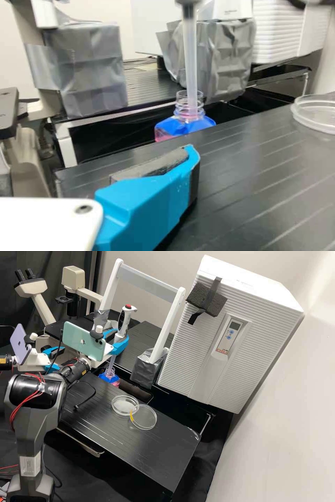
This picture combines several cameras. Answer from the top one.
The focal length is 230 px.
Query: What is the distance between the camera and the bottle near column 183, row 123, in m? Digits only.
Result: 0.280
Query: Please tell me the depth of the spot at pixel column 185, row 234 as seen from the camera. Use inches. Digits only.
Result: 5.3
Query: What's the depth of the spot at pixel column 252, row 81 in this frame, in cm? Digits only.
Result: 46.4
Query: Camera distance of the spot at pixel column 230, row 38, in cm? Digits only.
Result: 34.5
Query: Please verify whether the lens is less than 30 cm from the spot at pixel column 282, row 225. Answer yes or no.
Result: Yes.
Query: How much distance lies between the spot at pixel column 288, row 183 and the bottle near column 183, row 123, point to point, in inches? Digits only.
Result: 5.4
